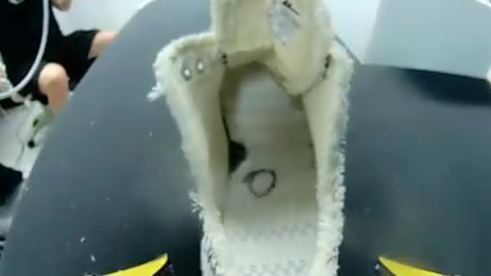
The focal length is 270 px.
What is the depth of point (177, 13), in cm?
43.9
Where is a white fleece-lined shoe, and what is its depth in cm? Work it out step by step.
Location: (279, 271)
Endpoints: (189, 165), (345, 120)
Size in the image = sqrt((345 - 189)**2 + (165 - 120)**2) = 162 px
Physical size ~ 7.9 cm
Distance = focal length * physical size / size in the image = 270 * 7.9 / 162 = 13.2 cm
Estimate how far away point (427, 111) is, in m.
0.276
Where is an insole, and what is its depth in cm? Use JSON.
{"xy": [270, 207], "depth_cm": 17.1}
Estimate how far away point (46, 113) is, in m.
1.123
